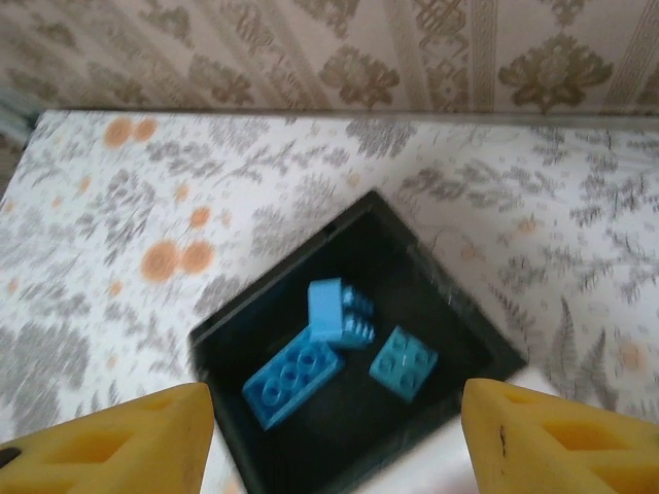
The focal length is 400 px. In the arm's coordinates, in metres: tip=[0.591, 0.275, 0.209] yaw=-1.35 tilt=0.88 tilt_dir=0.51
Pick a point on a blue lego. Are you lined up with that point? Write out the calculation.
Blue lego: pixel (404, 364)
Where the gripper would land, going straight down: (431, 405)
Gap right in the picture ≈ -0.012 m
Gap up in the picture ≈ 0.023 m
Picture right, in the arm's axes = (cos(yaw), sin(yaw)) = (cos(-1.35), sin(-1.35)) = (0.219, -0.976)
Picture up, in the arm's axes = (-sin(yaw), cos(yaw)) = (0.976, 0.219)
Move = gap right * picture right + gap up * picture up = -0.012 * (0.219, -0.976) + 0.023 * (0.976, 0.219) = (0.020, 0.017) m
Goal = tip + move = (0.591, 0.275) + (0.020, 0.017) = (0.611, 0.292) m
Distance to move = sqrt(0.020^2 + 0.017^2) = 0.026 m
Lined up (within 0.02 m)? 0.026 >= 0.02, so no
